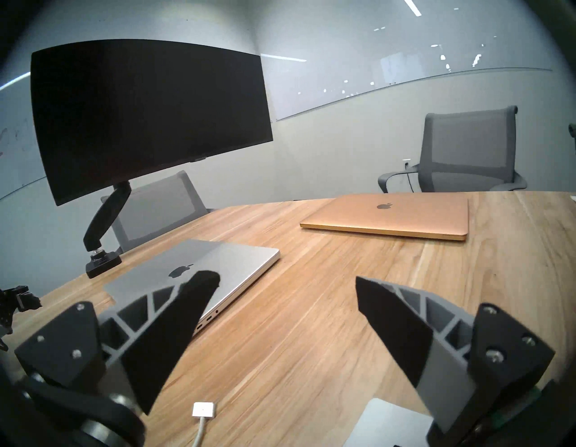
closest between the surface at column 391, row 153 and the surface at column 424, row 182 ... the surface at column 424, row 182
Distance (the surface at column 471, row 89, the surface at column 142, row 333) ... 2.3 m
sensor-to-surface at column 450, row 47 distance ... 1.4 m
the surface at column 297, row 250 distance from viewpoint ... 0.4 m
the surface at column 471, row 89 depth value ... 1.4 m
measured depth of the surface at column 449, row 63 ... 1.4 m
